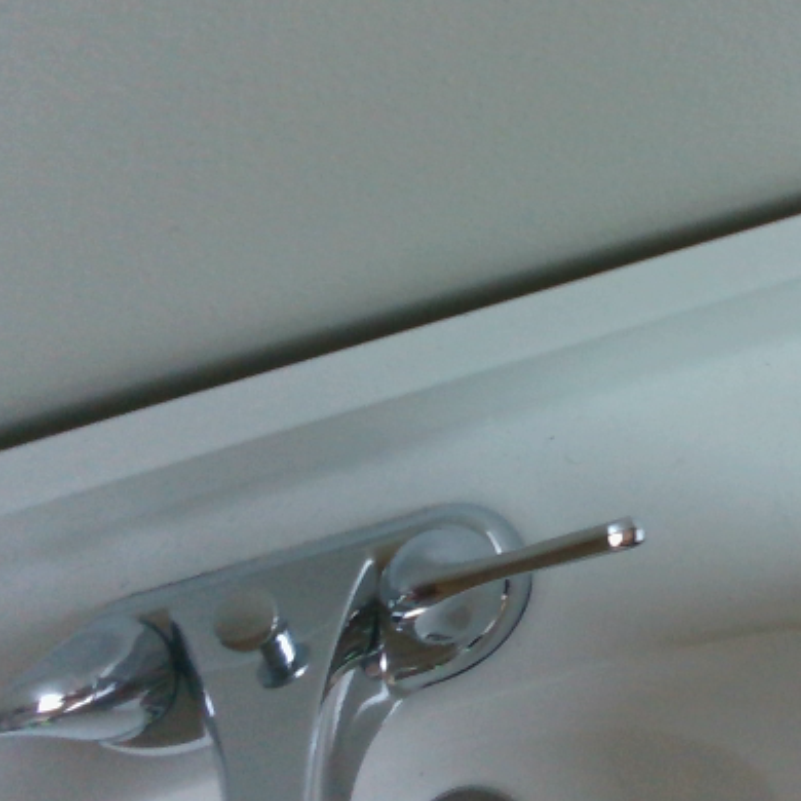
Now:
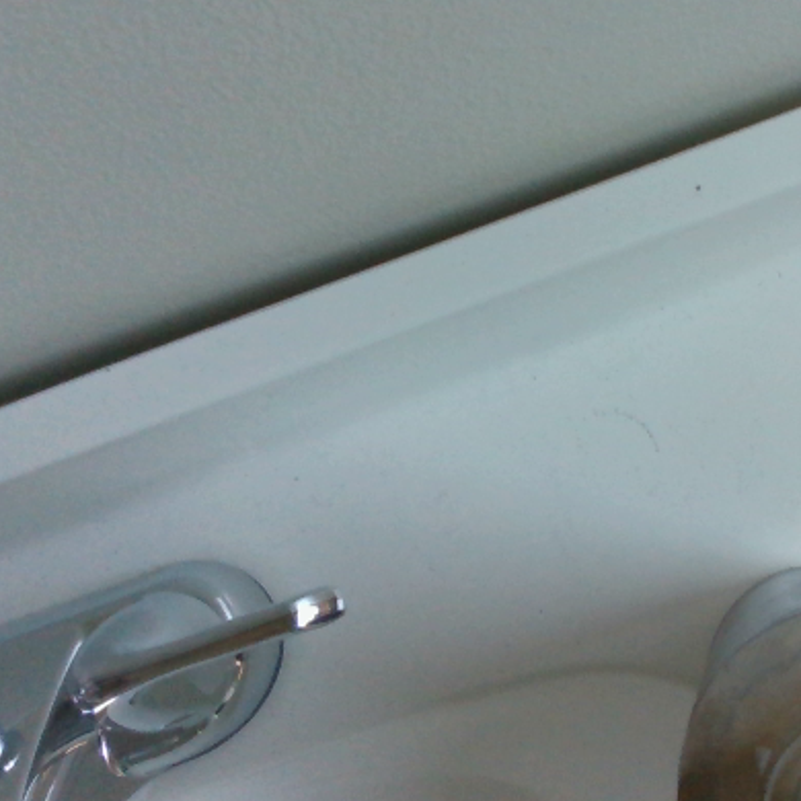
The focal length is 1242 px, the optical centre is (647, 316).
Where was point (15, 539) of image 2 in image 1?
[309, 470]
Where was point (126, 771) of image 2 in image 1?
[397, 682]
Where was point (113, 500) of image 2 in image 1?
[398, 442]
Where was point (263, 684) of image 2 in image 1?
[515, 616]
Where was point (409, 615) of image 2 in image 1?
[646, 565]
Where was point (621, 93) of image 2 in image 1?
out of view
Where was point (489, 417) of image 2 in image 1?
[726, 396]
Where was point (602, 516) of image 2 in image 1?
out of view
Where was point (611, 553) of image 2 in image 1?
out of view
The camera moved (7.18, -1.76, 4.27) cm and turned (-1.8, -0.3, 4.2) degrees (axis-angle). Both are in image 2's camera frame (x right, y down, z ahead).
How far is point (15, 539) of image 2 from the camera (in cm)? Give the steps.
Match in image 1: (309, 470)
Lens distortion: small
With the camera's turn undone = (309, 470) rotated by (1.8, 0.3, -4.2) degrees = (328, 454)
Shift in x = 328 - 15 = 313 px
Pixels from centre = 328 - 647 = -319 px
Depth = (focal length * move right - pixels from centre * move ahead) / shift = (1242 * 7.18 - (-319) * 4.27) / 313 = (8917.56 - (-1362.13)) / 313 = 10279.69 / 313 = 32.8 cm
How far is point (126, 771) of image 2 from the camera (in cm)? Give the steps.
Match in image 1: (397, 682)
Lens distortion: small
With the camera's turn undone = (397, 682) rotated by (1.8, 0.3, -4.2) degrees = (432, 657)
Shift in x = 432 - 126 = 306 px
Pixels from centre = 432 - 647 = -215 px
Depth = (focal length * move right - pixels from centre * move ahead) / shift = (1242 * 7.18 - (-215) * 4.27) / 306 = (8917.56 - (-918.05)) / 306 = 9835.61 / 306 = 32.1 cm
